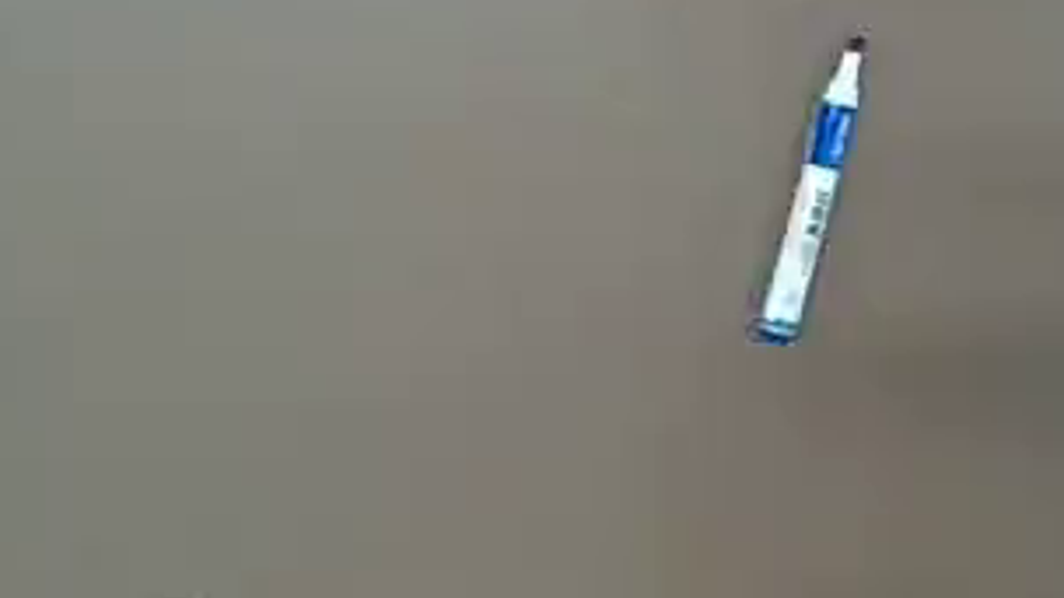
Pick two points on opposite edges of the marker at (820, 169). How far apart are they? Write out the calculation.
True size ≈ 13.7 cm
Edges: (774, 340), (857, 37)
Size in pixels = sqrt((857 - 774)^2 + (340 - 37)^2) = 314 px
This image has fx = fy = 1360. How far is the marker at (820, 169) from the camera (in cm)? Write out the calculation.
Distance = focal length * true size / size in pixels = 1360 * 13.7 / 314 = 59.3 cm
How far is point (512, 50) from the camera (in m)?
0.595
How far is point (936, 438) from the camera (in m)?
0.611
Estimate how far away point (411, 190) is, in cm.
60.5
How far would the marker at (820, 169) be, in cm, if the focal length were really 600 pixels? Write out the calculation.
Distance = focal length * true size / size in pixels = 600 * 13.7 / 314 = 26.2 cm
